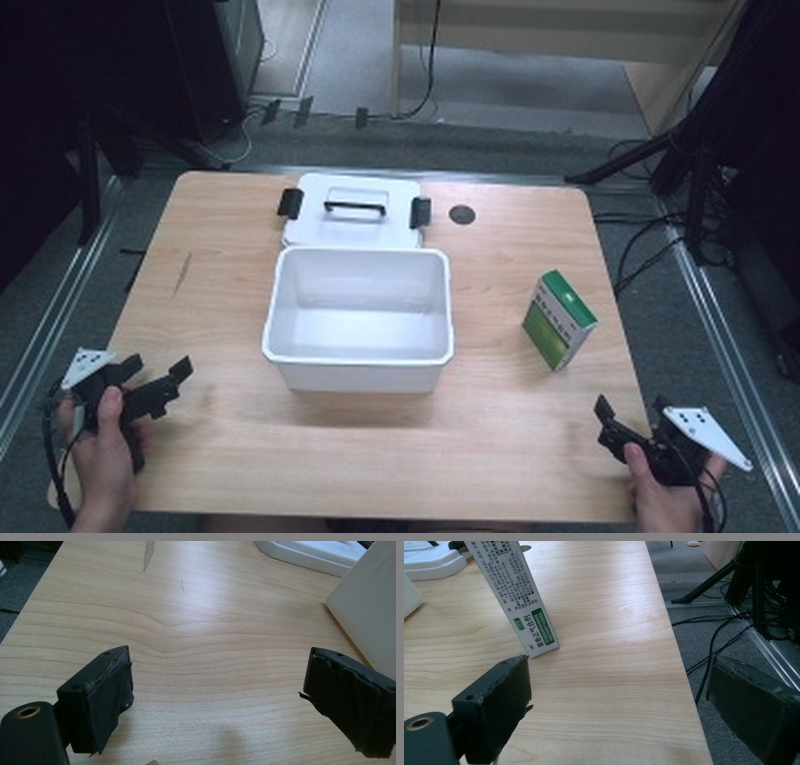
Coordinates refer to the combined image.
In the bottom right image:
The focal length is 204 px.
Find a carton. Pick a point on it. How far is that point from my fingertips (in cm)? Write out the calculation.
Where the fingertips would meet: at (617, 664), depth ≈ 11.2 cm
Carton: at (514, 592), depth ≈ 13.9 cm
Ahead = object depth − fingertip depth = 13.9 − 11.2 = 2.7 cm
Right of the fingertips ≈ -6.9 cm
Down from the fingertips ≈ -4.8 cm
Straight-line distance = √(ahead² + right² + down²) = √(2.7² + (-6.9)² + (-4.8)²) = 8.8 cm
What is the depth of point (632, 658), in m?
0.17
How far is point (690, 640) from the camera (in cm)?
108.0
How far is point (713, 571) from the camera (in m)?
1.59
